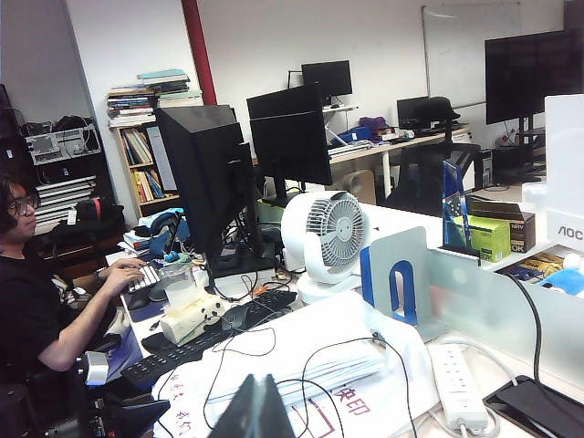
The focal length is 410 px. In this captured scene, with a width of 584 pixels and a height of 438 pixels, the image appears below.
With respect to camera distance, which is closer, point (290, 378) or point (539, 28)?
point (290, 378)

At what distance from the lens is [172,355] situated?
3.098ft

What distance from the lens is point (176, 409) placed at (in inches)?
29.63

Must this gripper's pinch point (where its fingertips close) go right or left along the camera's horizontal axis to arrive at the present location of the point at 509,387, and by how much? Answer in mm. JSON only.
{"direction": "right", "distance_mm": 372}

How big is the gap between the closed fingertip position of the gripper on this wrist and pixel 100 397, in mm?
565

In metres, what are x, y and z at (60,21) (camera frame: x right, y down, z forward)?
(-1.712, -1.420, 3.007)

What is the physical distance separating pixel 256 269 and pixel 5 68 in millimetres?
2781

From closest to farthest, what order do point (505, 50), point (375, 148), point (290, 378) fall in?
1. point (290, 378)
2. point (375, 148)
3. point (505, 50)

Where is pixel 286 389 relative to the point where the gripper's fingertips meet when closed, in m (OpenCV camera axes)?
(-0.009, 0.255, 0.612)

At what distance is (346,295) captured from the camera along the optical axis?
981 mm

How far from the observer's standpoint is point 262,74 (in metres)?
3.81

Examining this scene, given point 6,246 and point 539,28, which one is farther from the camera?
point 539,28

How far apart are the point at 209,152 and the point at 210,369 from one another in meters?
0.58

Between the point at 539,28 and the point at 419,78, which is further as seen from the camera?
the point at 539,28

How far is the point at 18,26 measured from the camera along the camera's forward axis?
2.89m

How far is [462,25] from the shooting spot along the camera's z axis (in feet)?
16.00

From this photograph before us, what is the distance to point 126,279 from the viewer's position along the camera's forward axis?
4.759ft

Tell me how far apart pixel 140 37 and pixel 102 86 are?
0.44 metres

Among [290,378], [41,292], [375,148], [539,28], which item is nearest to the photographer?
[290,378]

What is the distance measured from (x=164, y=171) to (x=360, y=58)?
3.07 m

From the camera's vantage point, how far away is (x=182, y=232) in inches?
66.61

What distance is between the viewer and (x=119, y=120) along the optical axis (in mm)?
2779

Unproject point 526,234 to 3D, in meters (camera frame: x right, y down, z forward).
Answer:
(0.572, 0.043, 1.039)

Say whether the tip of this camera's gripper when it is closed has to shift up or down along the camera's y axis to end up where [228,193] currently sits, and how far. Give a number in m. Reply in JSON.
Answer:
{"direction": "up", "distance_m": 0.108}

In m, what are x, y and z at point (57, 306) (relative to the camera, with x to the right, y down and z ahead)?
(-0.794, 0.294, 1.385)

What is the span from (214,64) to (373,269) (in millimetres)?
3201

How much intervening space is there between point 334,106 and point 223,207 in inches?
128.56
